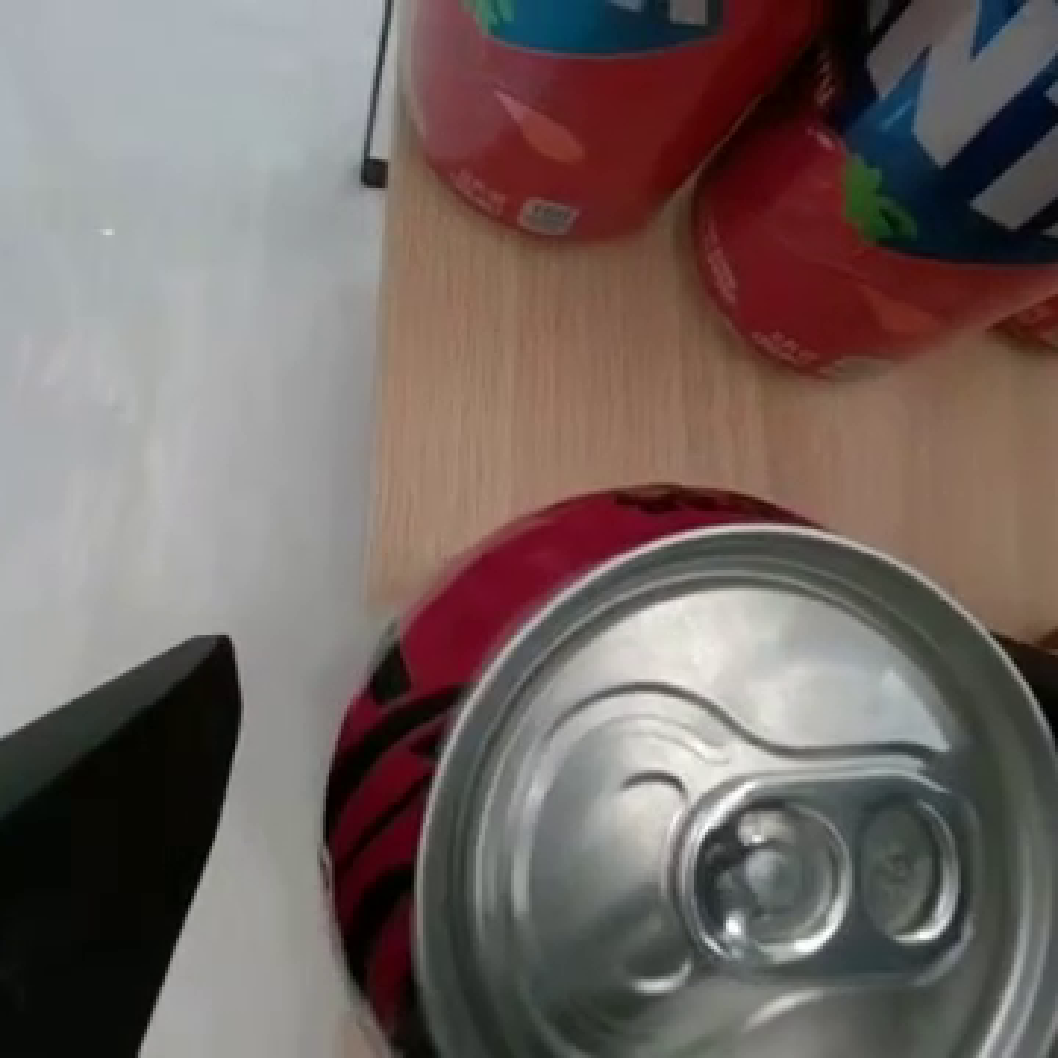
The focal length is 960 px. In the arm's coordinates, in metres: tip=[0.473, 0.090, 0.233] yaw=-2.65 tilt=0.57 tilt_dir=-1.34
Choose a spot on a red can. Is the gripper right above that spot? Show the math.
Red can: pixel (733, 780)
Going straight down, the gripper lands at: (588, 692)
Gap right in the image ~ 0.001 m
Gap up in the image ~ -0.007 m
Image right, in the arm's axes = (cos(yaw), sin(yaw)) = (cos(-2.65), sin(-2.65)) = (-0.882, -0.472)
Image up, in the arm's axes = (-sin(yaw), cos(yaw)) = (0.472, -0.882)
Move = gap right * image right + gap up * image up = 0.001 * (-0.882, -0.472) + (-0.007) * (0.472, -0.882) = (-0.004, 0.006) m
New position = tip + move = (0.473, 0.090) + (-0.004, 0.006) = (0.469, 0.096) m
Length of the move = sqrt((-0.004)**2 + 0.006**2) = 0.007 m
Lined up (within 0.02 m)? 0.007 < 0.02, so yes
